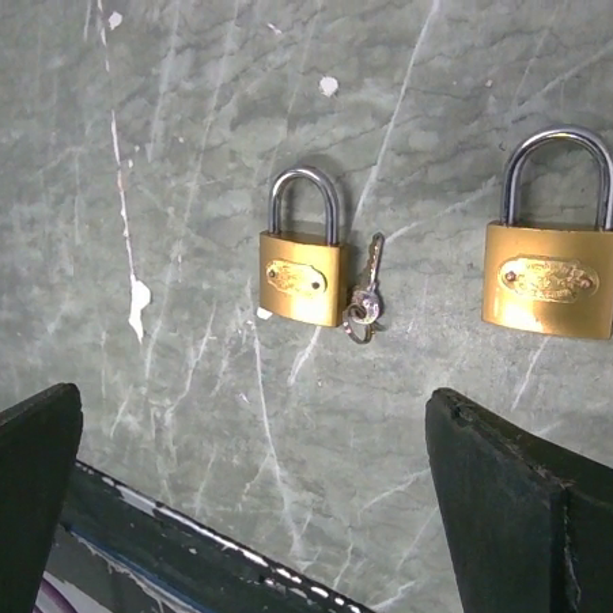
- fingertips to the brass padlock at pixel x=552, y=265 along approach axis: 3.8 cm
- fingertips to the shackle at pixel x=560, y=135 along approach axis: 6.0 cm
- the shackle at pixel x=560, y=135 left/right of gripper: right
- side offset the brass padlock at pixel x=552, y=265: right 8.4 cm
